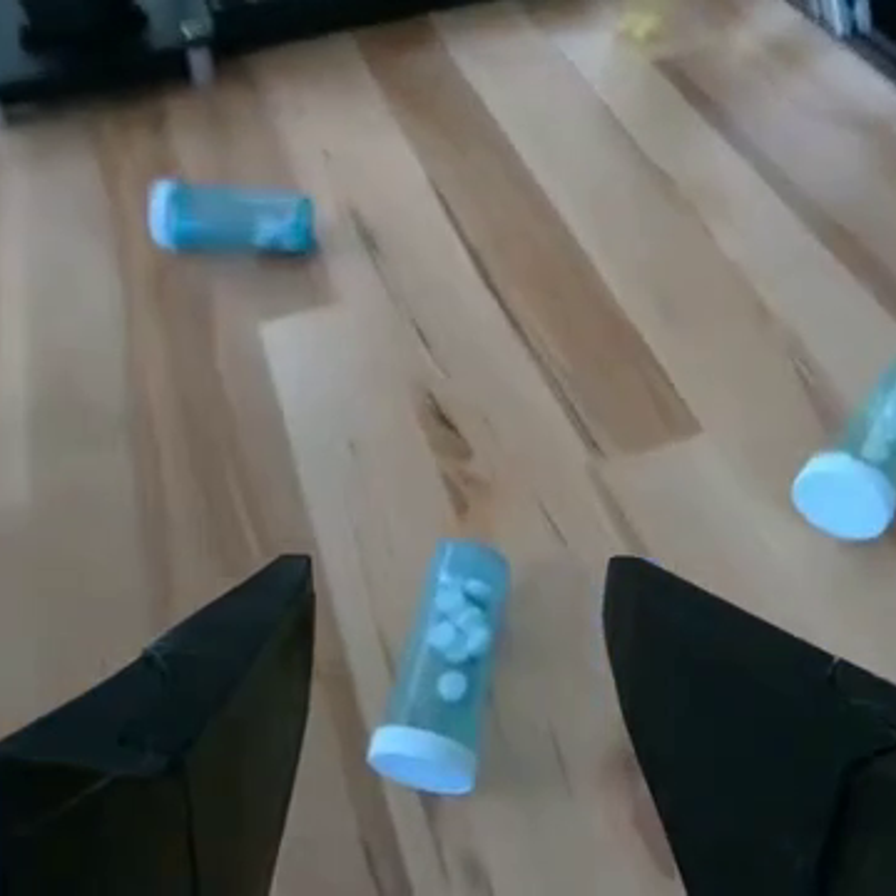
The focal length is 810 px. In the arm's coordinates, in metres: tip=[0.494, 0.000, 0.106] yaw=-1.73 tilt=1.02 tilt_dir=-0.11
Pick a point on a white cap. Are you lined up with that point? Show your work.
White cap: pixel (847, 496)
Where the gripper would land if it went straight down: (485, 818)
Offset right in the picture ~ 0.108 m
Offset up in the picture ~ 0.078 m
Picture right, in the arm's axes = (cos(yaw), sin(yaw)) = (cos(-1.73), sin(-1.73)) = (-0.159, -0.987)
Picture up, in the arm's axes = (-sin(yaw), cos(yaw)) = (0.987, -0.159)
Move = offset right * picture right + offset up * picture up = 0.108 * (-0.159, -0.987) + 0.078 * (0.987, -0.159) = (0.060, -0.119) m
New position = tip + move = (0.494, 0.000) + (0.060, -0.119) = (0.554, -0.119) m
Distance to move = sqrt(0.060**2 + (-0.119)**2) = 0.133 m
Lined up (within 0.02 m)? 0.133 >= 0.02, so no
